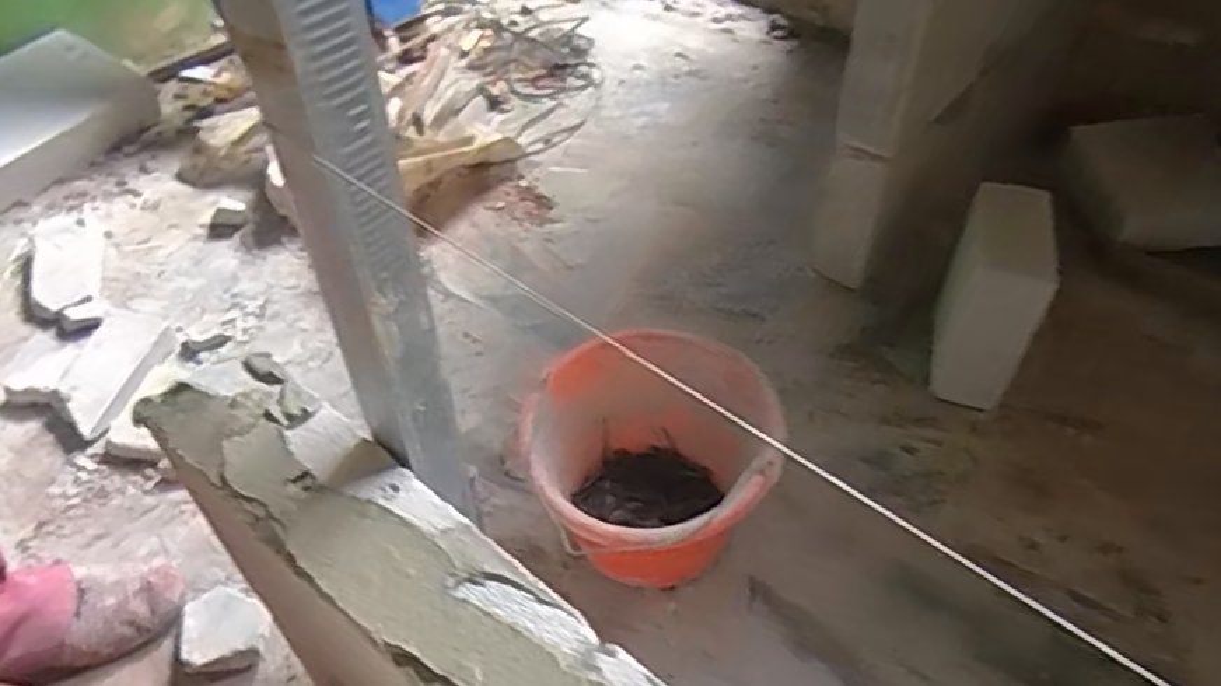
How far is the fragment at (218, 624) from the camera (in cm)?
80.5
